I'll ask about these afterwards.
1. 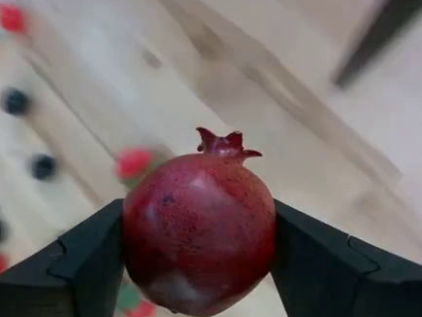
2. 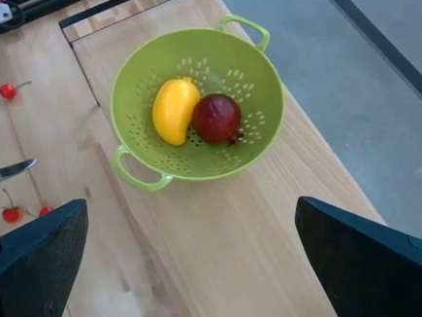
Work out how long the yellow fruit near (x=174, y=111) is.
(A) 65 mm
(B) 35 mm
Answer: A
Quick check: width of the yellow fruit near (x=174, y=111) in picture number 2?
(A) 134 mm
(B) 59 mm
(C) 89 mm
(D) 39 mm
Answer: D
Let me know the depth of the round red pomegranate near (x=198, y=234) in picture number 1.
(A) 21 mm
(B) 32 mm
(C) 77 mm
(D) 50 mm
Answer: C
